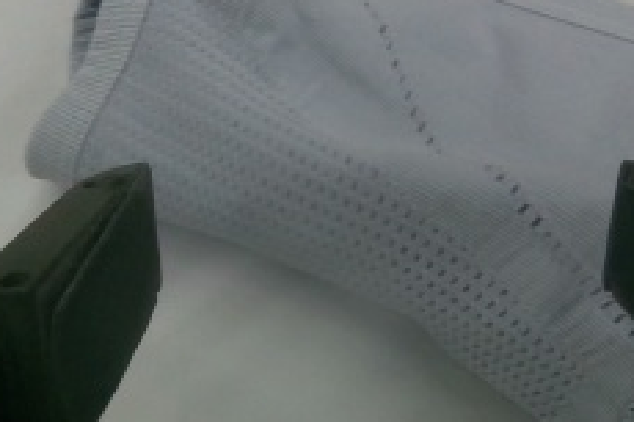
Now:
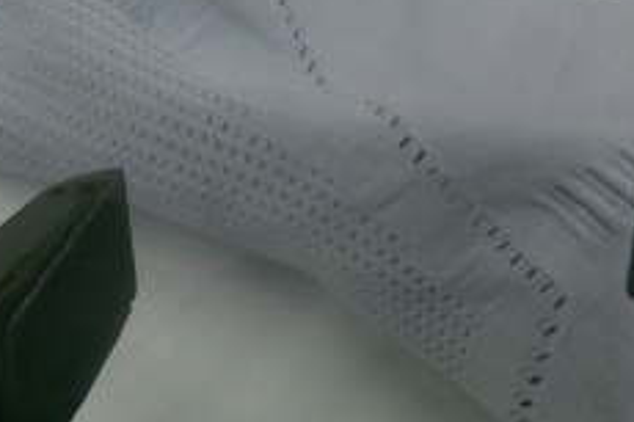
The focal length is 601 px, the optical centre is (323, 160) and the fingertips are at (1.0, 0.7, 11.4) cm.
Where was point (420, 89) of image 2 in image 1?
[524, 152]
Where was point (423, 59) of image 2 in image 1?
[523, 120]
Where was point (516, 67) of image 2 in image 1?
[608, 130]
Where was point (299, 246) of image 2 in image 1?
[411, 295]
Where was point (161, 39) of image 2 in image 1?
[285, 97]
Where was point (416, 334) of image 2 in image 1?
[514, 380]
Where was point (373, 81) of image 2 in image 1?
[480, 142]
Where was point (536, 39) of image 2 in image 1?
[625, 104]
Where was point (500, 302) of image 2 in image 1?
[602, 356]
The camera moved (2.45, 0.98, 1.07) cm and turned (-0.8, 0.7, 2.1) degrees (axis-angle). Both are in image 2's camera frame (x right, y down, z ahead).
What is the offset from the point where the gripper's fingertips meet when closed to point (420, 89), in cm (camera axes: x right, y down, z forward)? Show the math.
Match in image 1: (524, 152)
Lens distortion: small
With the camera's turn undone = (524, 152) rotated by (0.8, -0.7, -2.1) degrees = (515, 136)
Disparity in x = 515 - 420 = 95 px
Pixels from centre = 515 - 323 = 192 px
Depth = (focal length * move right - pixels from centre * move ahead) / disparity = (601 * 2.45 - 192 * 1.07) / 95 = (1472.45 - 205.44) / 95 = 1267.01 / 95 = 13.3 cm
Right of the camera = (x - centre x) * depth / focal length = (420 - 323) * 13.3 / 601 = 2.1 cm
Down from the camera = (y - centre y) * depth / focal length = (89 - 160) * 13.3 / 601 = -1.6 cm
Offset = (right, down, depth) - fingertips = (2.1, -1.6, 13.3) - (1.0, 0.7, 11.4) = (1.1, -2.3, 1.9) cm
Would the fingertips close on that exact spot? no
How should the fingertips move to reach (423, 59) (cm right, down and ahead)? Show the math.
Match in image 1: (523, 120)
Lens distortion: small
With the camera's turn undone = (523, 120) rotated by (0.8, -0.7, -2.1) degrees = (513, 105)
Disparity in x = 513 - 423 = 90 px
Pixels from centre = 513 - 323 = 190 px
Depth = (focal length * move right - pixels from centre * move ahead) / disparity = (601 * 2.45 - 190 * 1.07) / 90 = (1472.45 - 203.3) / 90 = 1269.15 / 90 = 14.1 cm
Right of the camera = (x - centre x) * depth / focal length = (423 - 323) * 14.1 / 601 = 2.3 cm
Down from the camera = (y - centre y) * depth / focal length = (59 - 160) * 14.1 / 601 = -2.4 cm
Offset = (right, down, depth) - fingertips = (2.3, -2.4, 14.1) - (1.0, 0.7, 11.4) = (1.3, -3.1, 2.7) cm
Would the fingertips close on that exact spot? no
